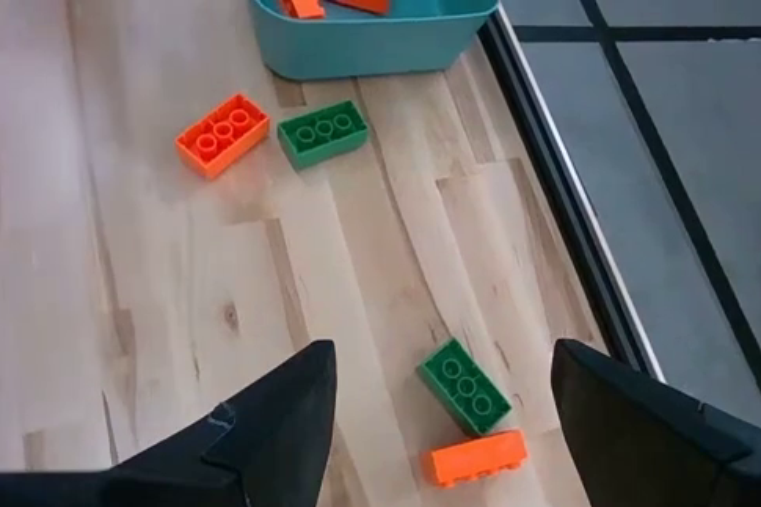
Question: if the fingers only open to 7.9 centimeters, is the small orange block located at (228, 132) too wide for them? Format: JSON
Answer: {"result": false}

Question: Given the small orange block located at (228, 132), is the green block located at (458, 382) left or right of it in the image? Format: JSON
Answer: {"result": "right"}

Question: With the green block located at (458, 382) as the reference, is the small orange block located at (228, 132) down or up on screen? Format: JSON
Answer: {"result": "up"}

Question: Does the green block located at (458, 382) come in narrower than 6.5 centimeters? Format: JSON
Answer: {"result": true}

